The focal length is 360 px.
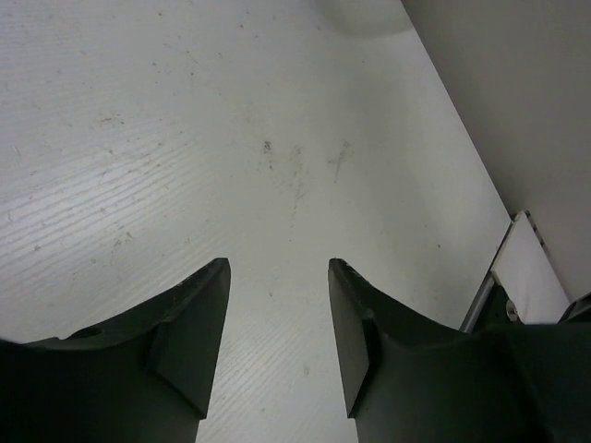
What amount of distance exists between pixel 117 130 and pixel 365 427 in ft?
0.681

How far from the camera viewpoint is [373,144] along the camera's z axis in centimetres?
38.1

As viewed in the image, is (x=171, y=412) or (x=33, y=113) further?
(x=33, y=113)

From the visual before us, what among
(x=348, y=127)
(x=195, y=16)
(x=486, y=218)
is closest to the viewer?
(x=195, y=16)

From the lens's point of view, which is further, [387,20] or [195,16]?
[387,20]

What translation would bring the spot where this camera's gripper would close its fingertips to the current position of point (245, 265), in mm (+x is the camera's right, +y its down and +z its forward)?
(-25, 10, 98)

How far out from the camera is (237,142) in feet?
0.886

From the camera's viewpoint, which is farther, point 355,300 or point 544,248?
point 544,248

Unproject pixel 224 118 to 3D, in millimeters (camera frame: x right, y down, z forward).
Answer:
(-48, -81, 268)

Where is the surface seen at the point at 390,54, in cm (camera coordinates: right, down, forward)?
(12.9, -21.9, 45.5)

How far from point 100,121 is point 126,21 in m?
0.079

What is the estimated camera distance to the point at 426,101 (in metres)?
0.487

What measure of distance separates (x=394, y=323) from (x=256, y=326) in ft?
0.574

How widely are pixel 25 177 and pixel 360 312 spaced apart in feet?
0.600

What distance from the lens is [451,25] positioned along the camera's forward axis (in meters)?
0.540

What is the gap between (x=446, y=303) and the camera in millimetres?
393

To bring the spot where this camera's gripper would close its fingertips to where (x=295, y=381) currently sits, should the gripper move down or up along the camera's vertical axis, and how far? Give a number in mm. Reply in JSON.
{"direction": "down", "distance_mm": 91}

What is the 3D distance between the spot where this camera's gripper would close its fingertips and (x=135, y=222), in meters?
0.105

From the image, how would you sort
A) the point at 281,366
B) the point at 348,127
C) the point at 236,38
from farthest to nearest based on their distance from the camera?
the point at 348,127 > the point at 236,38 > the point at 281,366

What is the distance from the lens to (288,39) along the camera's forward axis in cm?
33.7

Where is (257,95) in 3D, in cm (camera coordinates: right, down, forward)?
(-2.6, -10.7, 29.4)

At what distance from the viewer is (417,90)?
48.0 centimetres

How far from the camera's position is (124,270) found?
0.198 m

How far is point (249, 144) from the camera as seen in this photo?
0.277m

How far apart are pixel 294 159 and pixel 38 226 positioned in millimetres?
188

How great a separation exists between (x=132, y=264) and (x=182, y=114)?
10.9 cm

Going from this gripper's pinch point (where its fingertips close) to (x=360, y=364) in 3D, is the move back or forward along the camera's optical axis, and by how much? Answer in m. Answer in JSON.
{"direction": "back", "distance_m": 0.068}
